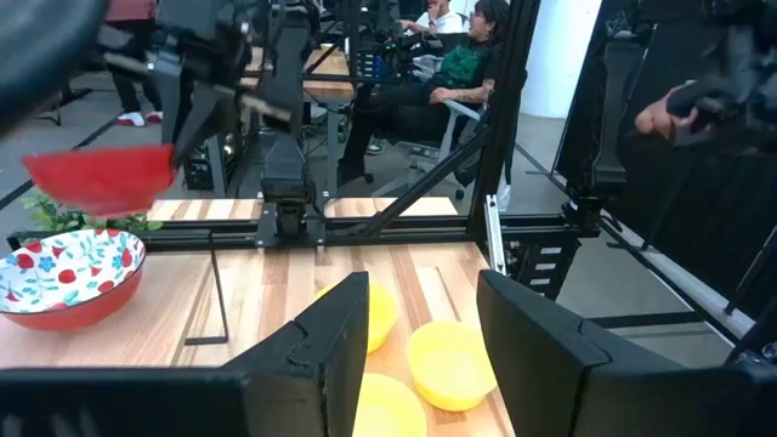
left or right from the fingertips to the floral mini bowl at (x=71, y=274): Left.
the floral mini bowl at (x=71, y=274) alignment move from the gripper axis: Left: 32 cm, down: 12 cm.
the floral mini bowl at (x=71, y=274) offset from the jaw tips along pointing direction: 24 cm.
